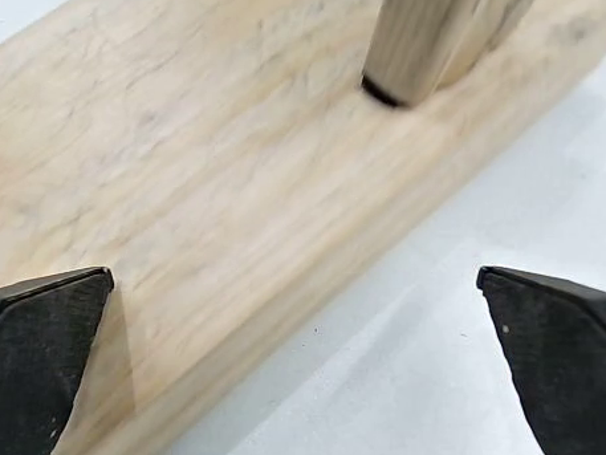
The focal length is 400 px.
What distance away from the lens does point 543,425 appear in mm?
73

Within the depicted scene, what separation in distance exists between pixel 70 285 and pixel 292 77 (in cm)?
8.3

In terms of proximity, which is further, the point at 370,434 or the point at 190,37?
the point at 190,37

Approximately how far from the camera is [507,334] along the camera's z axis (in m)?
0.09

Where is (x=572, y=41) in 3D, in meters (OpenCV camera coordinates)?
(0.079, -0.054, 0.123)

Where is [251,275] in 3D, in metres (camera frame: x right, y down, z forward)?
(-0.012, 0.011, 0.093)

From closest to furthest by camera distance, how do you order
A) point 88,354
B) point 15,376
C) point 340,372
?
point 15,376, point 88,354, point 340,372

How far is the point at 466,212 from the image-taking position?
132mm

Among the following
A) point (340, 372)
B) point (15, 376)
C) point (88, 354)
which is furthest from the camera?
point (340, 372)

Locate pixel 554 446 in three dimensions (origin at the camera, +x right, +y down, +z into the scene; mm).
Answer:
(45, 39, 70)

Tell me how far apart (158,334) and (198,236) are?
2.5cm

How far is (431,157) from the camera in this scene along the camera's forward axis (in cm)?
10.6

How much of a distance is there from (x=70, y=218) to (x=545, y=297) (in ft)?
0.37

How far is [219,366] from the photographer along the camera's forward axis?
9.1cm

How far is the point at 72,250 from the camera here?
103 mm

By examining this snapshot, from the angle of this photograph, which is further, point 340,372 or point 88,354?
point 340,372

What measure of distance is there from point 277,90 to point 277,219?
4.4 centimetres

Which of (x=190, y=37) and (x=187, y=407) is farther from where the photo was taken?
(x=190, y=37)

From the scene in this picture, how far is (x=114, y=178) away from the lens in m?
0.11

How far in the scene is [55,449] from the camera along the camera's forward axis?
0.08m

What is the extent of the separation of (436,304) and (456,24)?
7.3 centimetres

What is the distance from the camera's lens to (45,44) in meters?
0.15
